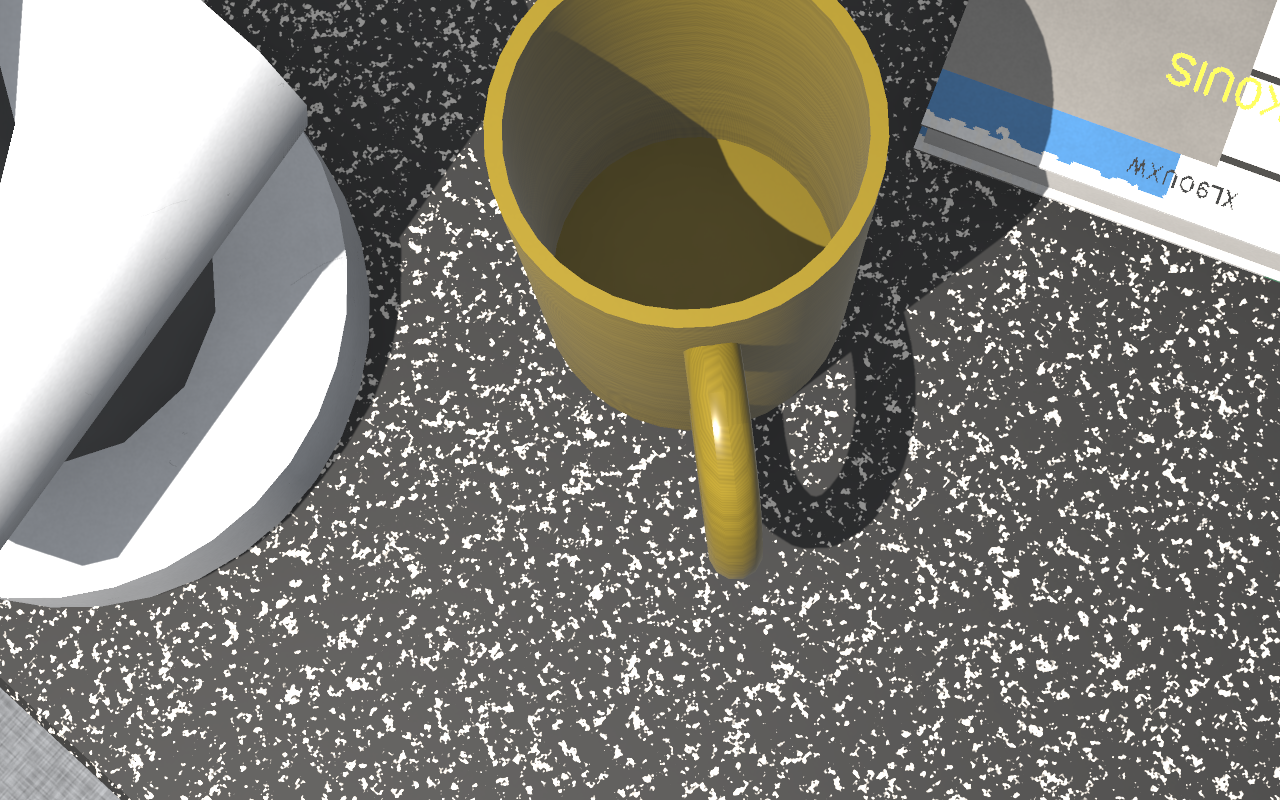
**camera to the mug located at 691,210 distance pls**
The camera is 44.8 centimeters from the mug located at 691,210.

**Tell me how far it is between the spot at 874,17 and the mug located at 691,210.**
~6.0 centimeters

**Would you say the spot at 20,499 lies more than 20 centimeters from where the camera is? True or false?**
True.

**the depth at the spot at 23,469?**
That's 33.7 centimeters.

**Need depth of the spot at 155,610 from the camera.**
44.3 centimeters.

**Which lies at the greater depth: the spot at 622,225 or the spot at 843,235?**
The spot at 622,225, by depth.

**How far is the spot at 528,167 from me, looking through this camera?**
It's 38.5 centimeters away.

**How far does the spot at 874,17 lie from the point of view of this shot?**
Maybe 45.8 centimeters.

